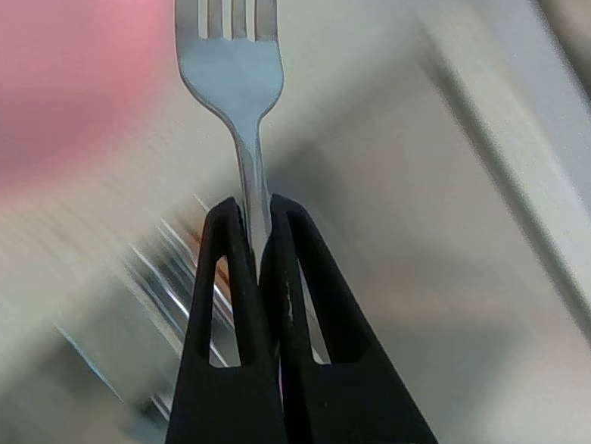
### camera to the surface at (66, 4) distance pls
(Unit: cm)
23.3

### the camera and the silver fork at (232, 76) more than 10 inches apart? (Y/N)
N

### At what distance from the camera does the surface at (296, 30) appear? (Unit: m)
0.302

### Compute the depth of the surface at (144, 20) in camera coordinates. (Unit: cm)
24.9

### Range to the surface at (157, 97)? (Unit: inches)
9.6

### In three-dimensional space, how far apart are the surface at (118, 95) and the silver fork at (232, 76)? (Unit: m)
0.123

